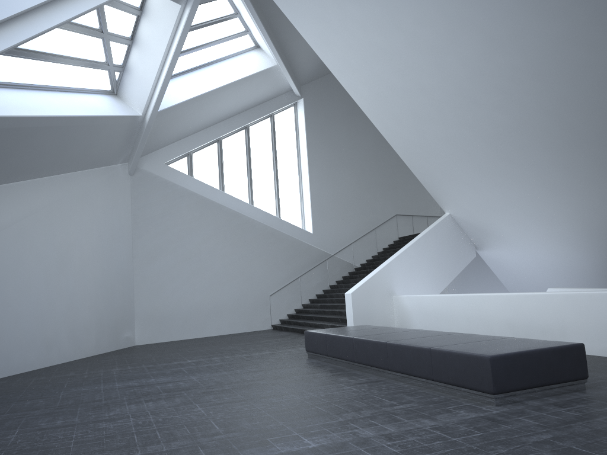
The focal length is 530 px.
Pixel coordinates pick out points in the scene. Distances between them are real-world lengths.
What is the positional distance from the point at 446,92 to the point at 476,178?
11.5 feet

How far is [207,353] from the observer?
43.6ft

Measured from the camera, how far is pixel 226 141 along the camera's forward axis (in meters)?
20.6

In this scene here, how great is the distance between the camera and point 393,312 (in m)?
15.1

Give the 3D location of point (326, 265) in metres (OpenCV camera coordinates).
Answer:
(0.96, 1.58, 22.13)

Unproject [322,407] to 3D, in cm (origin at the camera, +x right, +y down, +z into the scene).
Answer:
(23, 222, 647)

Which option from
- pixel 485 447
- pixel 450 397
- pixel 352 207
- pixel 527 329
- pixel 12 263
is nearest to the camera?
pixel 485 447

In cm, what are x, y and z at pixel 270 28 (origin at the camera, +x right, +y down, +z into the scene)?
(-109, -649, 1716)

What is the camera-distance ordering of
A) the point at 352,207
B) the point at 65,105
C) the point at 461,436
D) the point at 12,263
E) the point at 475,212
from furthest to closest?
1. the point at 352,207
2. the point at 475,212
3. the point at 65,105
4. the point at 12,263
5. the point at 461,436

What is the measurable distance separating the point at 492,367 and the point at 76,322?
11.4 metres

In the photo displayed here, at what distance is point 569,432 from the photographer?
482 centimetres

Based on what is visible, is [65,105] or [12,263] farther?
[65,105]

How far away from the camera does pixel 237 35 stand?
1817 cm

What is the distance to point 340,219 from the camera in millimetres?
22956

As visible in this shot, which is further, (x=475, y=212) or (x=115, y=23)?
(x=475, y=212)

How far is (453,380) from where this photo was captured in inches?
260

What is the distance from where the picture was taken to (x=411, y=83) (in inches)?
493

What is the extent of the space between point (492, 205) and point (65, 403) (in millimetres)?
12240

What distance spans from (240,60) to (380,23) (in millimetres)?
8871

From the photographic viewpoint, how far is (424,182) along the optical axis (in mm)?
17251

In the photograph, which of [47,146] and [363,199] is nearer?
[47,146]

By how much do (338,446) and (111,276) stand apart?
1258 cm

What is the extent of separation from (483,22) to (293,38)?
35.5ft
